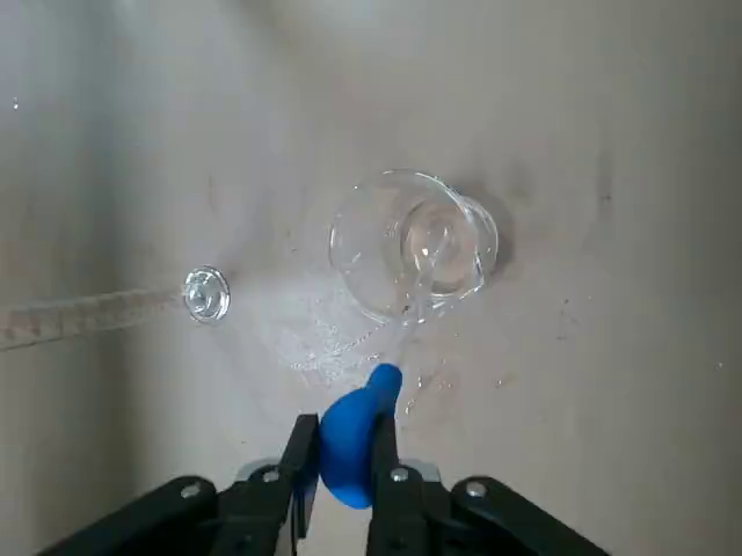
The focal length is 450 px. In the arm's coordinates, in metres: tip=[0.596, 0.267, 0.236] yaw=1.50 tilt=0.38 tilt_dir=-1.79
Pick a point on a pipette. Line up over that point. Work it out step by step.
Pipette: pixel (350, 445)
Where the gripper would land: (347, 437)
Gap right in the image ≈ 0.009 m
Gap up in the image ≈ 0.005 m
Image right, in the arm's axes = (cos(yaw), sin(yaw)) = (cos(1.50), sin(1.50)) = (0.071, 0.997)
Image up, in the arm's axes = (-sin(yaw), cos(yaw)) = (-0.997, 0.071)
Move = gap right · image right + gap up · image up = 0.009 · (0.071, 0.997) + 0.005 · (-0.997, 0.071) = (-0.004, 0.009) m
New position = tip + move = (0.596, 0.267) + (-0.004, 0.009) = (0.592, 0.276) m
Distance to move = √((-0.004)² + 0.009²) = 0.010 m
Lined up before moving (within 0.02 m)? 0.010 < 0.02, so yes
